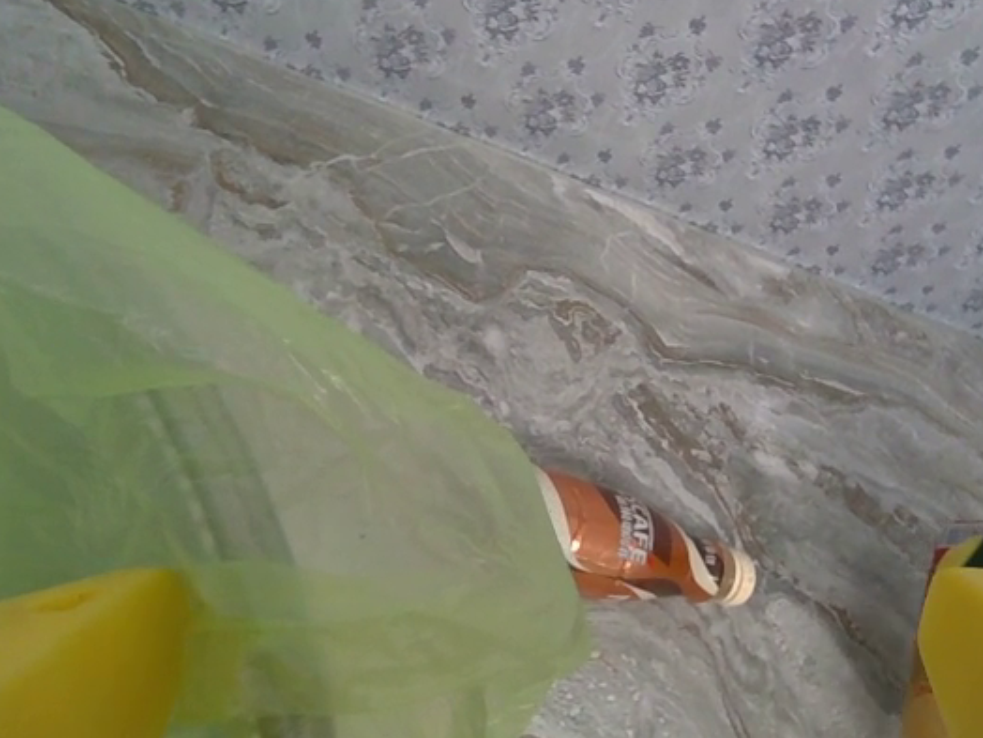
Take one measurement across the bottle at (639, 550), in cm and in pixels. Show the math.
True size ≈ 4.8 cm
Endpoints: (623, 597), (654, 509)
Size in pixels = √((654 − 623)² + (597 − 509)²) = 93 px
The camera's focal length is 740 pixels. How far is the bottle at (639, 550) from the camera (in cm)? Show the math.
Distance from the camera = focal length × true size / size in pixels = 740 × 4.8 / 93 = 38.2 cm
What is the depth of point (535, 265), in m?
0.518
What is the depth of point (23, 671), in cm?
6.6
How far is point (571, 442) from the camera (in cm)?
45.6
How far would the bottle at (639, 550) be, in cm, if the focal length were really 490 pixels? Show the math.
Distance from the camera = focal length × true size / size in pixels = 490 × 4.8 / 93 = 25.3 cm
